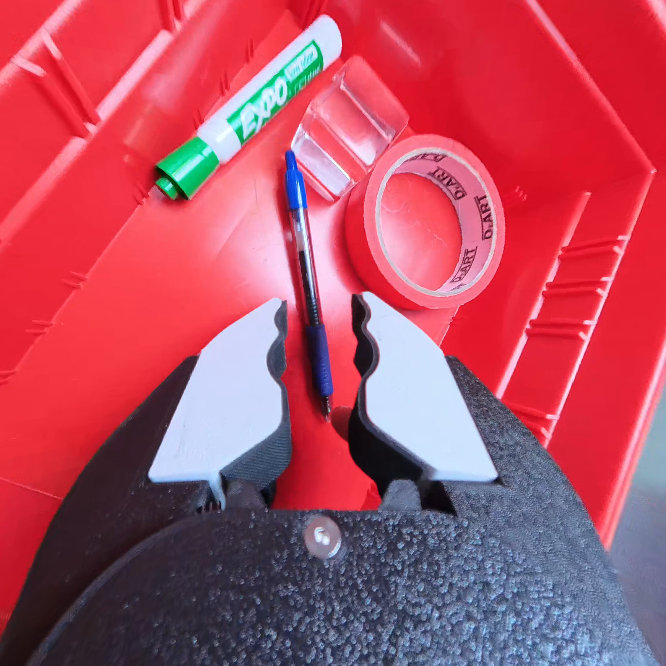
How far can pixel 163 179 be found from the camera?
13.0 centimetres

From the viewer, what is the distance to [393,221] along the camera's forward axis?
189mm

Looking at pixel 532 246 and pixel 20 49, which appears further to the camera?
pixel 532 246

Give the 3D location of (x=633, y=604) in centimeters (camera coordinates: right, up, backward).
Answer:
(26.5, -23.9, -29.3)

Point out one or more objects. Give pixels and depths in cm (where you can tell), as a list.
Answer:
- green marker (250,109): 13.6 cm
- pen (307,276): 15.9 cm
- tape roll (424,224): 19.7 cm
- red bin (551,73): 13.6 cm
- clear block (347,127)

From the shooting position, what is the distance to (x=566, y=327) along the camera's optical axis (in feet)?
0.489

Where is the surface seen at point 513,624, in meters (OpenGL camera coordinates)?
(0.024, -0.038, -0.043)

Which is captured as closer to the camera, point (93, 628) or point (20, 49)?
point (93, 628)

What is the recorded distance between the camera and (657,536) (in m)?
0.306

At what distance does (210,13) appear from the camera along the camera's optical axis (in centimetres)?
10.7

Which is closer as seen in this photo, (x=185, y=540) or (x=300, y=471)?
(x=185, y=540)

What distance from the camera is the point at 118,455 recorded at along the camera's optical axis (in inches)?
2.57

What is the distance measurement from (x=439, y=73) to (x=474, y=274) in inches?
4.23

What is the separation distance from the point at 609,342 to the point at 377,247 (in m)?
0.107

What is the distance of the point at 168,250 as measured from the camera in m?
0.144

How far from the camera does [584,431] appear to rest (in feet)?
0.411

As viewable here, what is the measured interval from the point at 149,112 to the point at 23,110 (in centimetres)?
4.7

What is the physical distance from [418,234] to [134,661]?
0.204 meters
